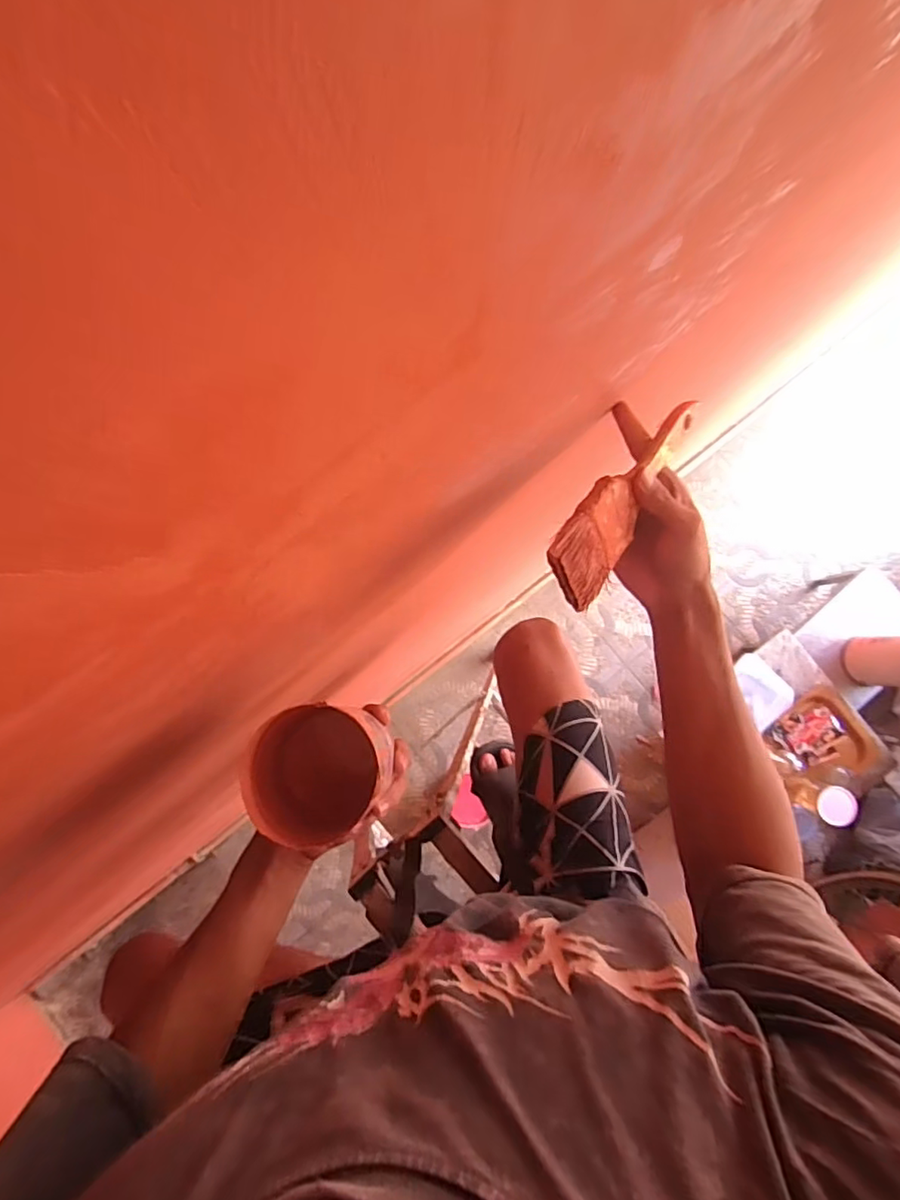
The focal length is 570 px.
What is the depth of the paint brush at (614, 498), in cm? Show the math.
Opposite edges: (687, 400), (567, 603)
True span across the line of sight ≈ 17.4 cm
Span in the image = √((687 - 567)² + (603 - 400)²) = 236 px
Distance = focal length · true span / span in the image = 570 · 17.4 / 236 = 42.0 cm
